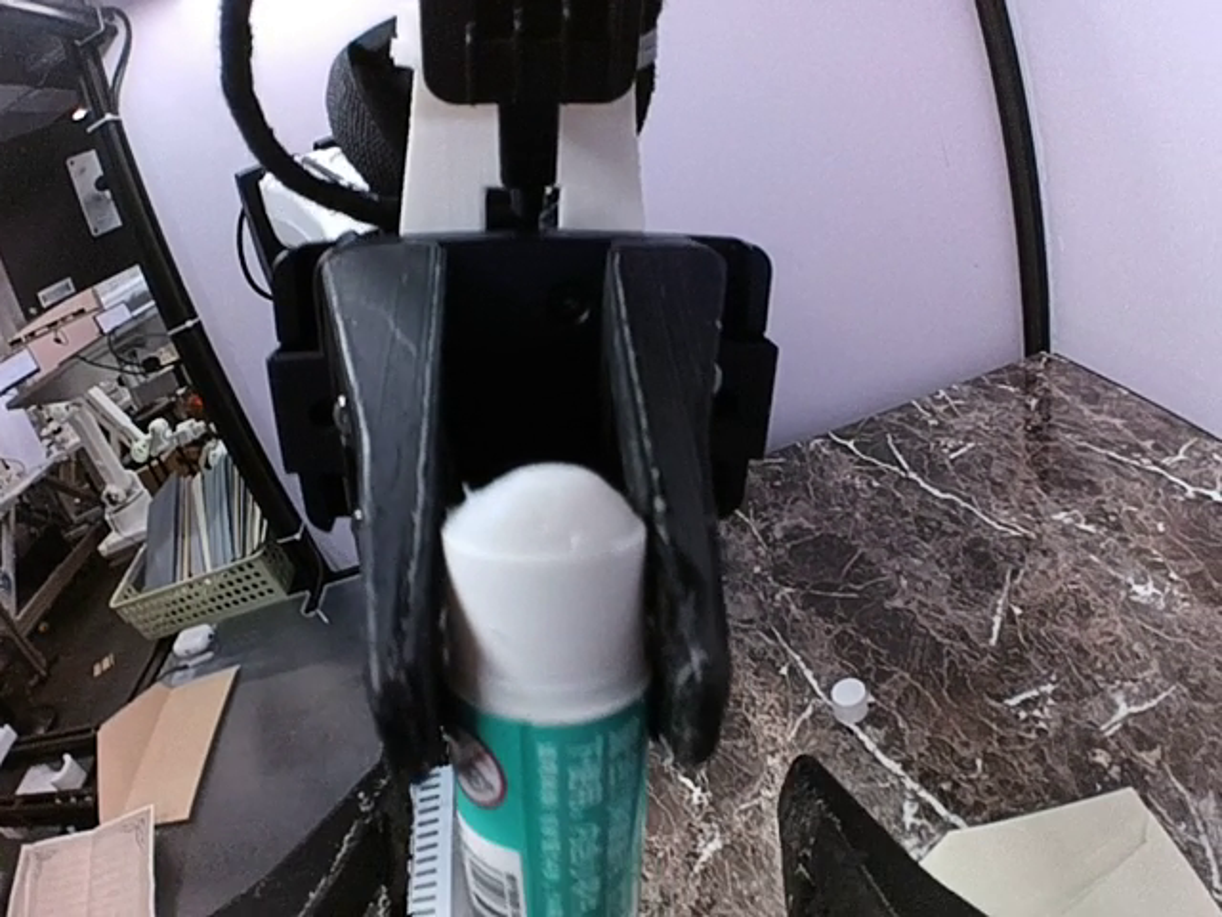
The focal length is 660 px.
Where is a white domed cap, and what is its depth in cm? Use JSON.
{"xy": [545, 545], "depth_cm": 5.7}
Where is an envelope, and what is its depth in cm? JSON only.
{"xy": [1096, 858], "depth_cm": 23.9}
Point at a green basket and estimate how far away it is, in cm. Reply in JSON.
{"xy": [256, 581], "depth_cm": 73.9}
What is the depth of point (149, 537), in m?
0.82
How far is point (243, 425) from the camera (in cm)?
67.1
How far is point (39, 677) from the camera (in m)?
2.25
